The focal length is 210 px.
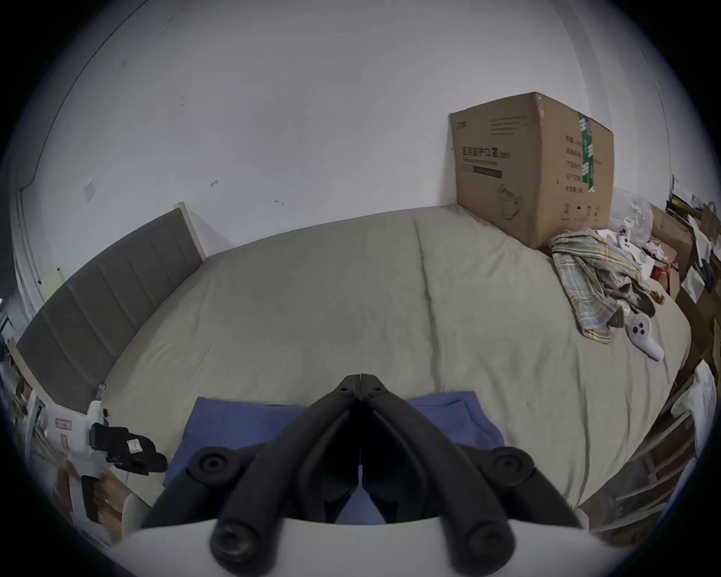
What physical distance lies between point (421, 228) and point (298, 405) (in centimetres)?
70.3

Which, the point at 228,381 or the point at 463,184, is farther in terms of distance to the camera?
the point at 463,184

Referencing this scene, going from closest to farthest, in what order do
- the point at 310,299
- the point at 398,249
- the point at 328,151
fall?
the point at 310,299, the point at 398,249, the point at 328,151

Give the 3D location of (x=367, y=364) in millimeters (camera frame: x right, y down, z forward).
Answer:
(11, 117, 319)

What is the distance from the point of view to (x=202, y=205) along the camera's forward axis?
3.035ft

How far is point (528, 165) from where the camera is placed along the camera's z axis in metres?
0.445

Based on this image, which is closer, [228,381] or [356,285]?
[228,381]

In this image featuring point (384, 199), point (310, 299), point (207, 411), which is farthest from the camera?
point (384, 199)

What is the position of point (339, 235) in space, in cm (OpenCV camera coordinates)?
(-8.5, -21.7, 84.4)

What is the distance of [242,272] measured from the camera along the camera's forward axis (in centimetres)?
72.7

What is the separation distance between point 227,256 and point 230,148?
1.846 feet

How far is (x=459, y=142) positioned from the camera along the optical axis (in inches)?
31.47

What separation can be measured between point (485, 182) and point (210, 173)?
1.326m

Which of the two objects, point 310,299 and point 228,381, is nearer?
point 228,381

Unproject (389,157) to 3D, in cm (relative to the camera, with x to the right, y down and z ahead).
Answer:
(14.3, -63.2, 90.2)

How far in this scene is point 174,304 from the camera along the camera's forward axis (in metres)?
0.641

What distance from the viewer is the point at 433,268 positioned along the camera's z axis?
516 mm

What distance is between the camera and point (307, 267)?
646 mm

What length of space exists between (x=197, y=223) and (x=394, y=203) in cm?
112.5

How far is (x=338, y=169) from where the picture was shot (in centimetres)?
92.0

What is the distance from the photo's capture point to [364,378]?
0.349 feet

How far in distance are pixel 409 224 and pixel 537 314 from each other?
607mm

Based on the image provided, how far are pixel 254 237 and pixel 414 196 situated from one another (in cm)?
88.7
